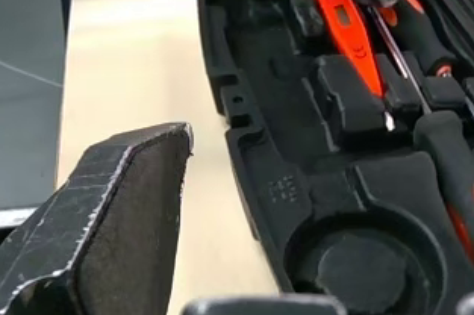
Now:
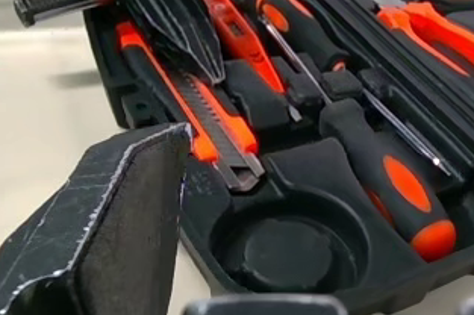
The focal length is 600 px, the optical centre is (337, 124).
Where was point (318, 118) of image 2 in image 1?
[413, 128]
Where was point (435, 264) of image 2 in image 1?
out of view
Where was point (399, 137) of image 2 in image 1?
out of view
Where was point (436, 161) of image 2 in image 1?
out of view
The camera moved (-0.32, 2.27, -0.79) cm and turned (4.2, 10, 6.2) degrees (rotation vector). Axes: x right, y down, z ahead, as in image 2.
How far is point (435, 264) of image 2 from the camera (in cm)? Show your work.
Match in image 1: out of view, so can't triangulate
Depth ≈ 21.3 cm
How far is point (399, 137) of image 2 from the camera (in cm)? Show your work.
Match in image 1: out of view, so can't triangulate
Depth ≈ 28.1 cm
